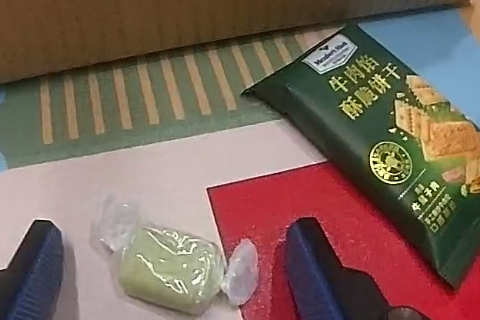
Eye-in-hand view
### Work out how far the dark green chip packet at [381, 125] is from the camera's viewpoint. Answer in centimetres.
13.3 cm.

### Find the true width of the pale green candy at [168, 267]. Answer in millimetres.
26 mm.

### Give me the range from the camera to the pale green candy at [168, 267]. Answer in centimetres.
11.3 cm.

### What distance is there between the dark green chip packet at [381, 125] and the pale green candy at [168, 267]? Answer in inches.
3.0 in.

